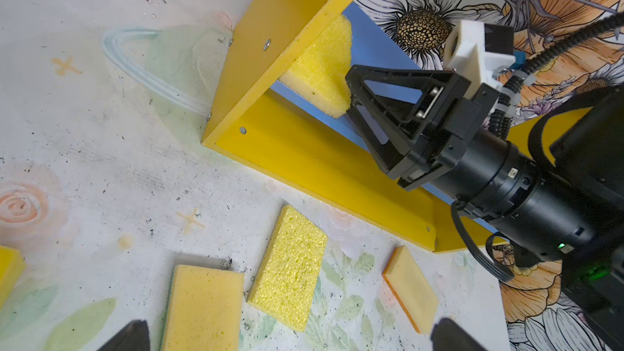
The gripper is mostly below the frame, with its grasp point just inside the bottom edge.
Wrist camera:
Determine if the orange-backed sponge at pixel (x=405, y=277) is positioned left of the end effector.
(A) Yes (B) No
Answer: (B)
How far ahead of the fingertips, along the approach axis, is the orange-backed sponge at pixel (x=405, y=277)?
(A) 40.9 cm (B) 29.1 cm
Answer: (B)
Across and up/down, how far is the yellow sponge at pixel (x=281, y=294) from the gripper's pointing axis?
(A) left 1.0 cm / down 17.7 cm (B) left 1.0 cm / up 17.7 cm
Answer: (A)
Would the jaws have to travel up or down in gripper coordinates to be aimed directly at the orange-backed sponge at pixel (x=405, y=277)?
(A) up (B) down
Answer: (B)
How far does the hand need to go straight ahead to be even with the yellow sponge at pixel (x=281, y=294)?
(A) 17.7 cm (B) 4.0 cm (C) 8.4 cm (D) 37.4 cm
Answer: (A)
